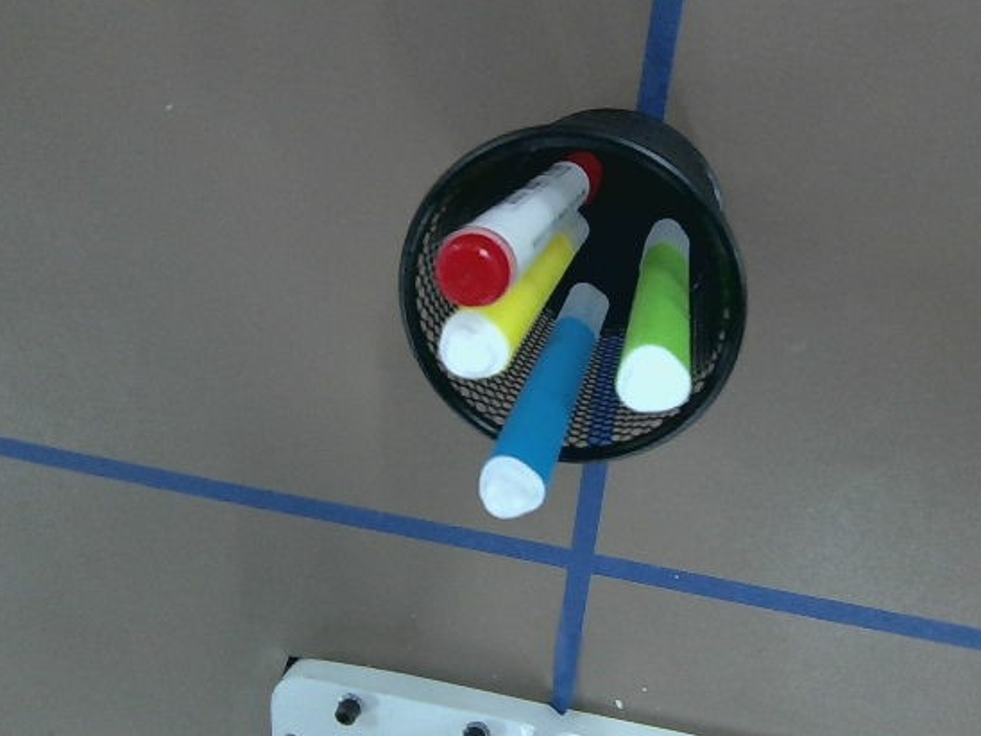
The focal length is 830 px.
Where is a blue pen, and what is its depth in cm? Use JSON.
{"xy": [516, 475], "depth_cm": 18.9}
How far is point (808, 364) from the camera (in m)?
0.31
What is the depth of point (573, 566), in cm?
35.6
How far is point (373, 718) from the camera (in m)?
0.38
